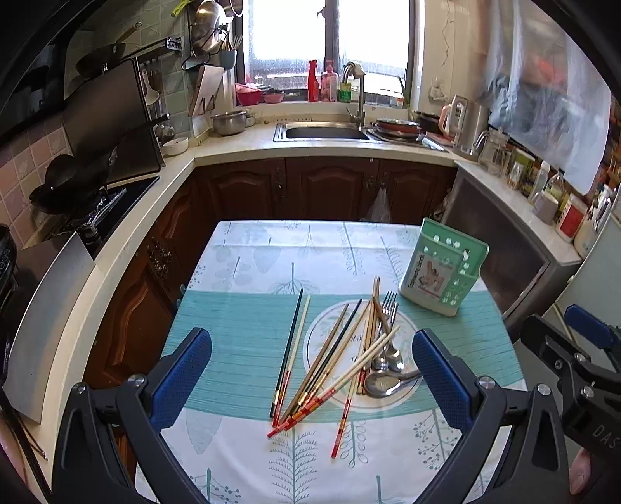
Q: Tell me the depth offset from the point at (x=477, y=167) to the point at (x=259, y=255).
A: Estimated -27.8 cm.
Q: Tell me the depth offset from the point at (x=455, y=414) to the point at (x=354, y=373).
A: Estimated 25.5 cm.
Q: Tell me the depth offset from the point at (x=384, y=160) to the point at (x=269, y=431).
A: Estimated -57.7 cm.
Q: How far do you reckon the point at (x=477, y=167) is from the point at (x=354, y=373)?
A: About 99.6 cm apart.
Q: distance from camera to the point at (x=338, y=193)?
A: 92.8 cm or so.
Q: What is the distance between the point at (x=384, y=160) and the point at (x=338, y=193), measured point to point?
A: Somewhere around 23.3 cm.
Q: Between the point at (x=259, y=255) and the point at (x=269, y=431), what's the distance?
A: The distance is about 35.2 cm.
